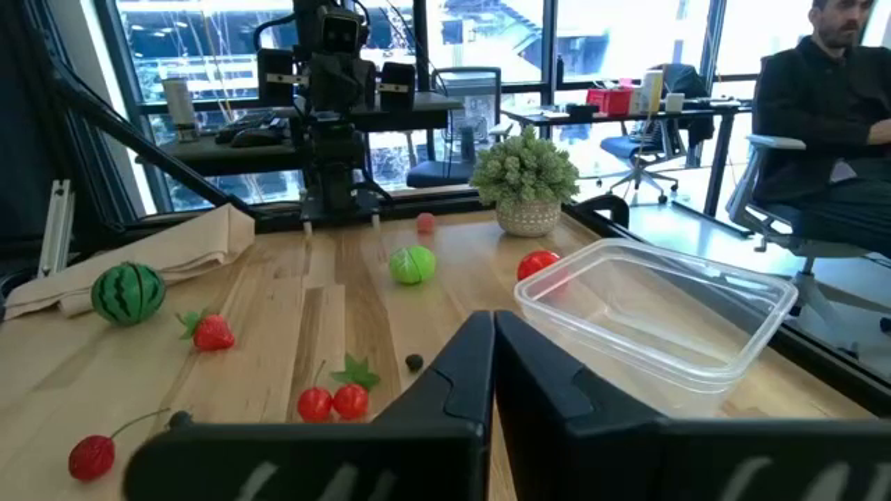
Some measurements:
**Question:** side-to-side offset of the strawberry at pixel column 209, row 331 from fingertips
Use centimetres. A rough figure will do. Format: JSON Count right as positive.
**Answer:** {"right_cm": -23}

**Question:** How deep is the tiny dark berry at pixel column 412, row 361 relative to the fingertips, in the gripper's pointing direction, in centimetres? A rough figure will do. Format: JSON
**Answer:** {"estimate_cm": 23}

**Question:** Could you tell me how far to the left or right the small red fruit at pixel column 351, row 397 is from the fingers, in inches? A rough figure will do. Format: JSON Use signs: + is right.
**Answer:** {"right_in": -3}

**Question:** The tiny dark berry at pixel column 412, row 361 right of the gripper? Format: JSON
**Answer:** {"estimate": false}

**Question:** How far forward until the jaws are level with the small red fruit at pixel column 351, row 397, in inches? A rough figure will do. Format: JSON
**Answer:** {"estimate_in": 7}

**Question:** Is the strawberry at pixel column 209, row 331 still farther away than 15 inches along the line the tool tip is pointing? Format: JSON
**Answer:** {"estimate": false}

